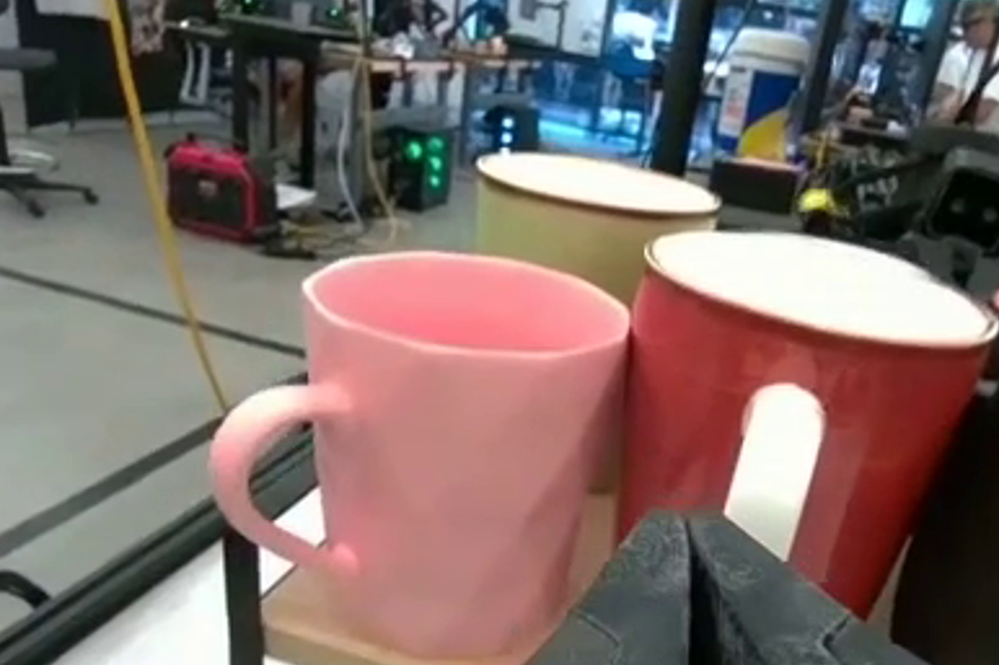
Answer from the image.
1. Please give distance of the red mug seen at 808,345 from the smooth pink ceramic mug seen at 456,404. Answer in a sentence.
Taking depth into account, the red mug seen at 808,345 and the smooth pink ceramic mug seen at 456,404 are 85 millimeters apart.
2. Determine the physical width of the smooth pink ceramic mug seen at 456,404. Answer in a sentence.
The width of the smooth pink ceramic mug seen at 456,404 is 90 millimeters.
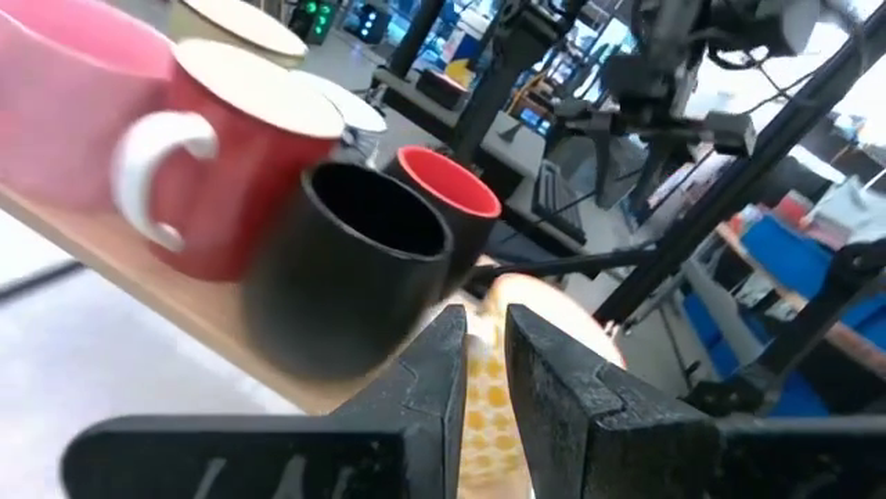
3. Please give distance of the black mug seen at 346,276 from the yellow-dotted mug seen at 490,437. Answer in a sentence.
Taking depth into account, the black mug seen at 346,276 and the yellow-dotted mug seen at 490,437 are 110 millimeters apart.
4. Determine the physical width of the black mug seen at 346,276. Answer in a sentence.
The width of the black mug seen at 346,276 is 89 millimeters.
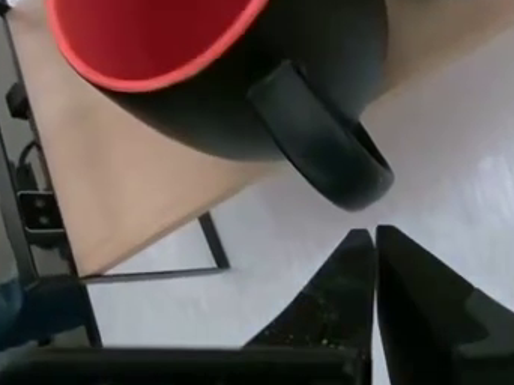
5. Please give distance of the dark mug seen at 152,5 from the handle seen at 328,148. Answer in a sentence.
Taking depth into account, the dark mug seen at 152,5 and the handle seen at 328,148 are 95 millimeters apart.
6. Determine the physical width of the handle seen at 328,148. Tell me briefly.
The width of the handle seen at 328,148 is 18 millimeters.
